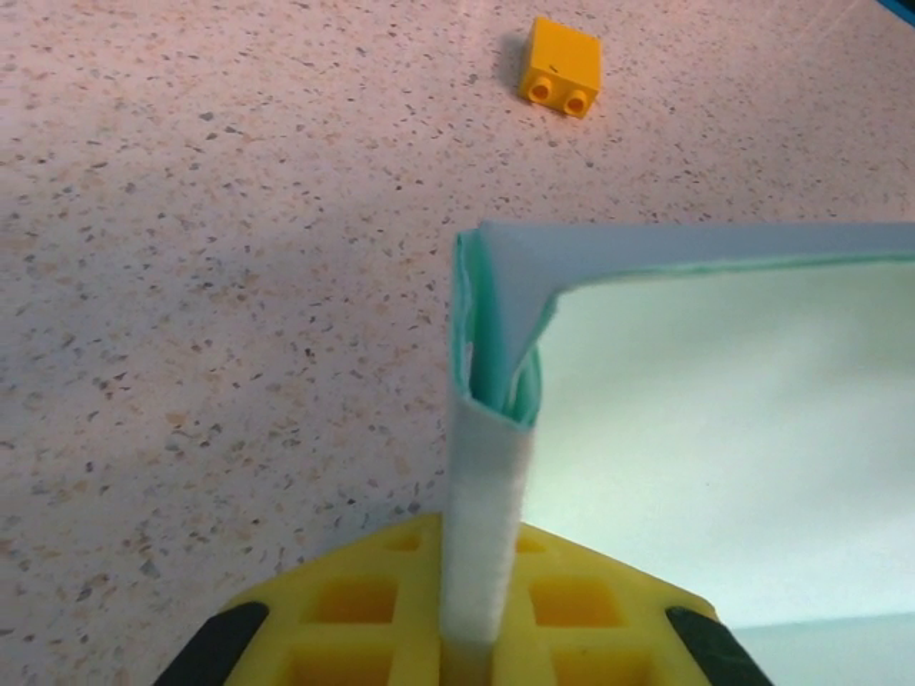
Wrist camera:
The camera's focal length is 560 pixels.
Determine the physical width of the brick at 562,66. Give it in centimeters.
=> 3.3 cm
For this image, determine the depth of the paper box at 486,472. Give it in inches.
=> 1.9 in
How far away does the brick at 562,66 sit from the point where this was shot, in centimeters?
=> 23.0 cm
